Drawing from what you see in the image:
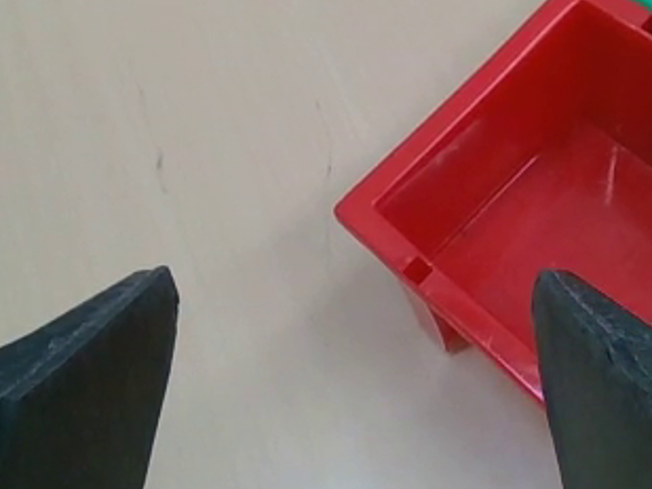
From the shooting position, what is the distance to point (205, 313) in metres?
0.349

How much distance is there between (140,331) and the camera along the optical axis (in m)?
0.131

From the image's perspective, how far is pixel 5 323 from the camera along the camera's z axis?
0.372 m

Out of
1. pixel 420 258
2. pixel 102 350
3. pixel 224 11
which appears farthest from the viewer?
pixel 224 11

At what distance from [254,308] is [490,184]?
0.357 feet

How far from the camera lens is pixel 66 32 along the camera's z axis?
42.2 centimetres

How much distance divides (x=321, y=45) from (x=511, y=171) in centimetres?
11.4

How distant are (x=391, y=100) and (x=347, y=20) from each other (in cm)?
5.0

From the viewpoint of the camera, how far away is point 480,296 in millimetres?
319

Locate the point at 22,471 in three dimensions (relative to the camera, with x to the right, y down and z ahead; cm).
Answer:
(-3.2, 2.4, 9.1)

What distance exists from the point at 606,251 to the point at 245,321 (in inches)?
5.78

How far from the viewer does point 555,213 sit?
32.3 centimetres

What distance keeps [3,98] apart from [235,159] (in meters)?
0.133

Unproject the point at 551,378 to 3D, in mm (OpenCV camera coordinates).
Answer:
(36, 22, 132)

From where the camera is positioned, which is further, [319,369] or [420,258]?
[319,369]

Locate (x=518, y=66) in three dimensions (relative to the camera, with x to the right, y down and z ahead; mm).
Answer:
(64, -59, 268)

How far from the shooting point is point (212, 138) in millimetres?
378

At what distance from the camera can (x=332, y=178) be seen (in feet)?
1.166

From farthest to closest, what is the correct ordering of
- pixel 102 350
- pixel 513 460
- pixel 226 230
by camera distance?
pixel 226 230 → pixel 513 460 → pixel 102 350

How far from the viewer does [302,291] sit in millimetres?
341

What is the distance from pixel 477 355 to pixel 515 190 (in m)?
0.069

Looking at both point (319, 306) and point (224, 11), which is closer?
point (319, 306)

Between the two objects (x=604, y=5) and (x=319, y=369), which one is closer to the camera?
(x=604, y=5)
